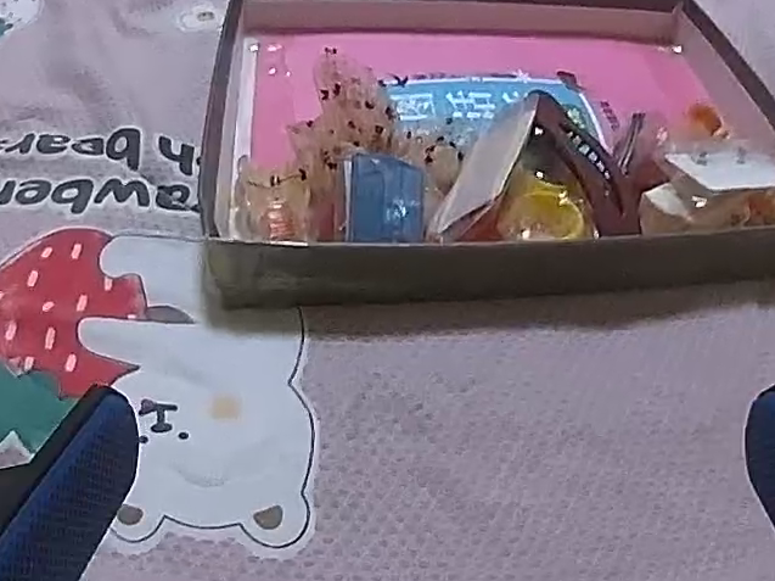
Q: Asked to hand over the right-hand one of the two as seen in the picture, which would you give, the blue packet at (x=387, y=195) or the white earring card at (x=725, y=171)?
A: The white earring card
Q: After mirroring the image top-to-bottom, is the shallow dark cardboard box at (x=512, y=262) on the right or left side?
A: Right
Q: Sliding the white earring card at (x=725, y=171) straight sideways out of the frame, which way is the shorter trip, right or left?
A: Right
